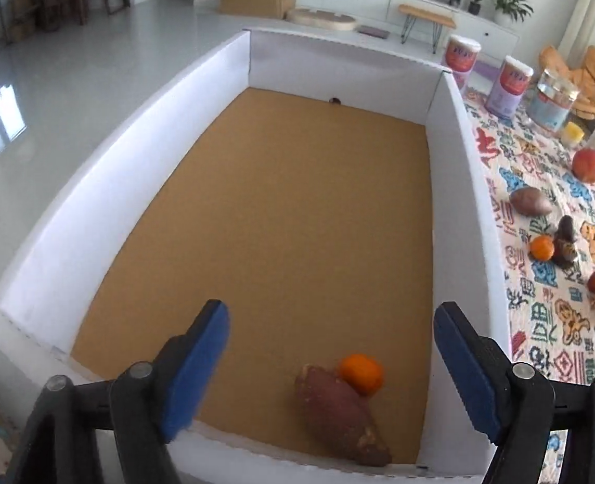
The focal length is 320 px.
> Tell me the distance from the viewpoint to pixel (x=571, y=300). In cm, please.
27.3 centimeters
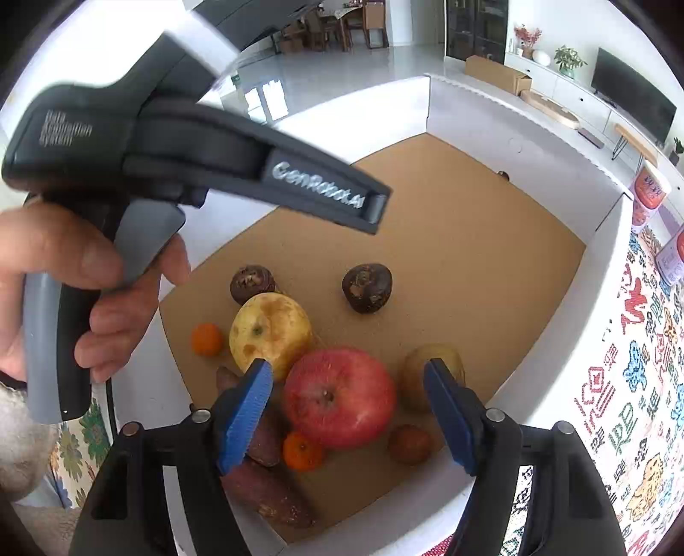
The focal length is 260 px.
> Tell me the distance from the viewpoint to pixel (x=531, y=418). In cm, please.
8.6 centimeters
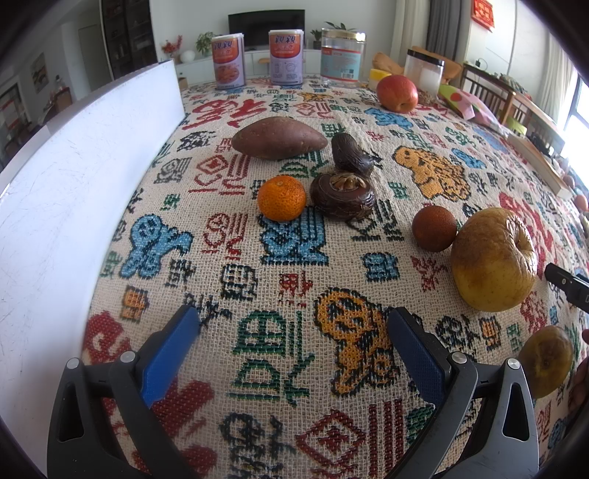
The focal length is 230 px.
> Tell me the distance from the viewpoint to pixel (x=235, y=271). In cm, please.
12.8 centimeters
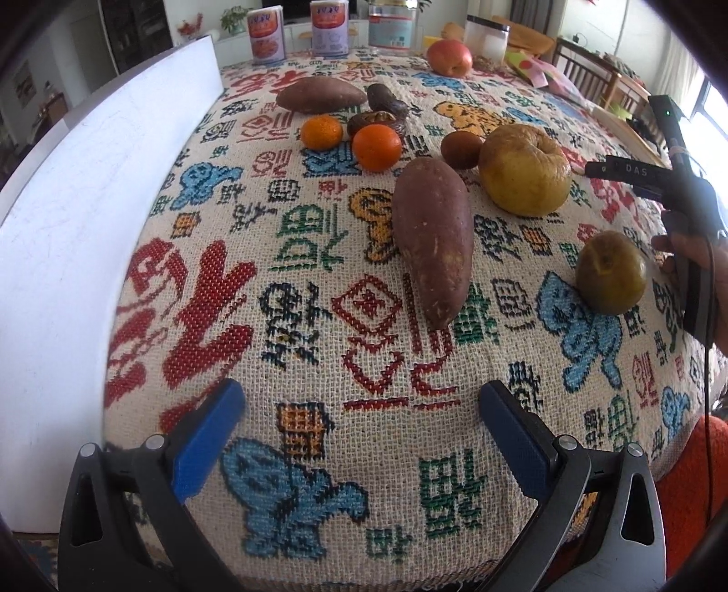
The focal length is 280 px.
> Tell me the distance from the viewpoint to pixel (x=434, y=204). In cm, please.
11.4 centimeters
